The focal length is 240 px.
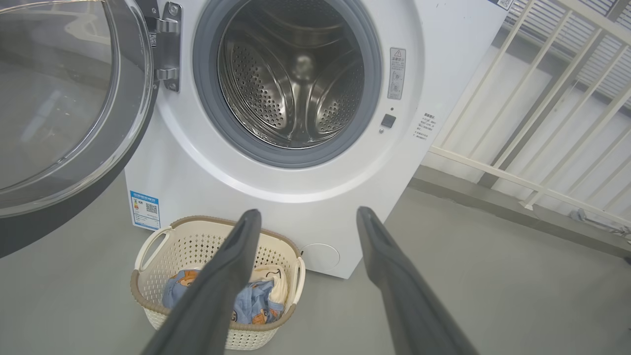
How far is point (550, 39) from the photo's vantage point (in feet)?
3.172

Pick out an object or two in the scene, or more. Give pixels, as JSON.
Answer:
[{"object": "basket", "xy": [148, 256]}, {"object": "open door", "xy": [74, 99]}]

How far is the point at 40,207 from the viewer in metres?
0.193

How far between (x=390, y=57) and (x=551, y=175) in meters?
1.491

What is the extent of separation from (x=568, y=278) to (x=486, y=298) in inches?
24.54

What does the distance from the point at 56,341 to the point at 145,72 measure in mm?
456

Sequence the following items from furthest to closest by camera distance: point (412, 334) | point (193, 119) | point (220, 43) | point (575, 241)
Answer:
point (575, 241) → point (193, 119) → point (220, 43) → point (412, 334)

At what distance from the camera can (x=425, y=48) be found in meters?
0.365

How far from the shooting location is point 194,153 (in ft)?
1.562

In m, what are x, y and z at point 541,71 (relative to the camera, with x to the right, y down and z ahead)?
(1.073, -0.481, 1.109)

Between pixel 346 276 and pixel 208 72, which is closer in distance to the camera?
pixel 208 72

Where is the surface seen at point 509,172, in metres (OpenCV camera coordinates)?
(1.120, -0.004, 1.383)

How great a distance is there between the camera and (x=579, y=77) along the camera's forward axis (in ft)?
3.459

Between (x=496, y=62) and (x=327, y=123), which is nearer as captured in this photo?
(x=327, y=123)

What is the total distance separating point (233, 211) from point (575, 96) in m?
1.623

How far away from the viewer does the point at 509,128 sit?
1.269 m

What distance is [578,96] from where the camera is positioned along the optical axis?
3.656ft

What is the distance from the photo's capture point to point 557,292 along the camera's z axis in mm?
909
